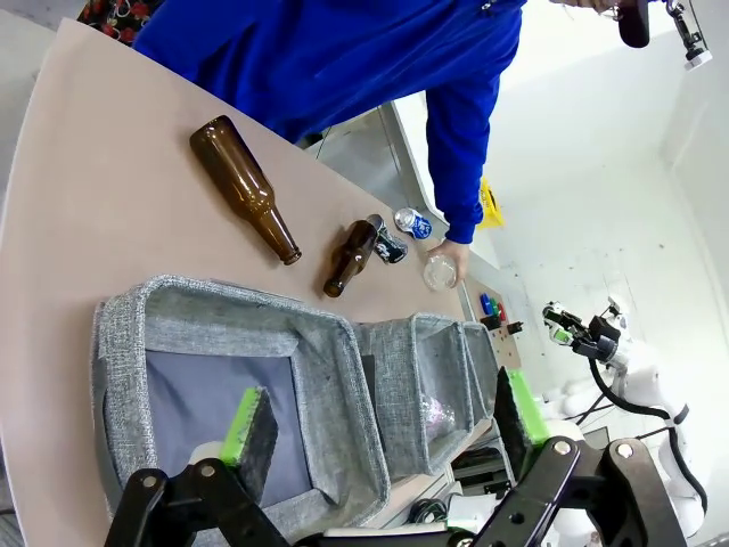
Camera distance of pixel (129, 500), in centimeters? 8.4 cm
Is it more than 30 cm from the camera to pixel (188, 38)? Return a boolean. true
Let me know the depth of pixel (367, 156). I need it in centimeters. 240.4 cm
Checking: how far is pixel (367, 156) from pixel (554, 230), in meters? 2.174 m
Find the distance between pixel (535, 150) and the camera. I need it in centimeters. 271.1 cm
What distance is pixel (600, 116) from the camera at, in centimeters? 234.9 cm
